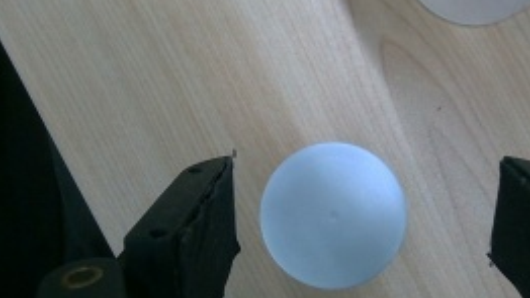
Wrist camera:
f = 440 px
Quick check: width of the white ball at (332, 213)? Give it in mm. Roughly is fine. 40 mm.
